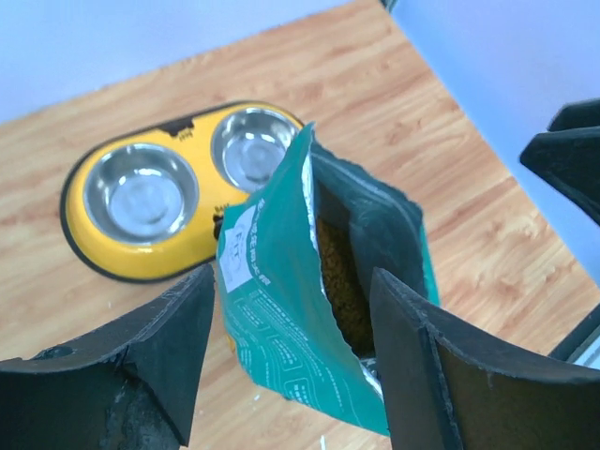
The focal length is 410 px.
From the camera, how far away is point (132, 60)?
0.586 metres

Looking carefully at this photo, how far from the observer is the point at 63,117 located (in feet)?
1.856

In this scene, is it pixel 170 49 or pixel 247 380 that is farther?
pixel 170 49

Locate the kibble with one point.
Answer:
[340, 281]

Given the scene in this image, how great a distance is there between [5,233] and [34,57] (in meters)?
0.221

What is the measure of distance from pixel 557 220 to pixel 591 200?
671 mm

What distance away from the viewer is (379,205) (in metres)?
0.214

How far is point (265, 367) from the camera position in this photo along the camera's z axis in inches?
13.22

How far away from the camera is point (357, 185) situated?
0.215 m

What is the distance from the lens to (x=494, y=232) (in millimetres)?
685

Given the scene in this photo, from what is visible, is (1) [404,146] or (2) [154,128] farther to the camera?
(1) [404,146]

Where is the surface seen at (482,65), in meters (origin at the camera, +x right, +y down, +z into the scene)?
(0.330, -0.290, 0.736)

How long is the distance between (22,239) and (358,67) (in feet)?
1.939

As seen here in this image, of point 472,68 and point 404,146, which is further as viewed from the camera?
point 472,68

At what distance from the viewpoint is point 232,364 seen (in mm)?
517

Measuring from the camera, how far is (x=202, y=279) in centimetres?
13.0

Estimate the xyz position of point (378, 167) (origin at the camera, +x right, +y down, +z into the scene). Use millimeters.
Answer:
(129, -95, 670)

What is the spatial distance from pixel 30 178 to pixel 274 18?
0.460 metres
